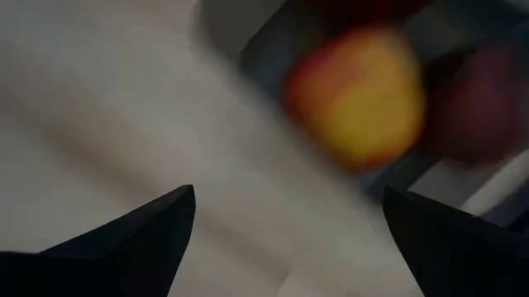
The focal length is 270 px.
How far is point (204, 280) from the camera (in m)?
0.239
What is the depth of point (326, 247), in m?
0.230
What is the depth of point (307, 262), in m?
0.232
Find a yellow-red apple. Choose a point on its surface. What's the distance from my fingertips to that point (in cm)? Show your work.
Where the fingertips would meet: at (293, 196), depth ≈ 10.9 cm
Yellow-red apple: at (359, 94), depth ≈ 14.9 cm
Ahead = object depth - fingertip depth = 14.9 - 10.9 = 4.0 cm
Right of the fingertips ≈ 4.0 cm
Down from the fingertips ≈ -5.0 cm
Distance = √(ahead² + right² + down²) = √(4.0² + 4.0² + (-5.0)²) = 7.5 cm
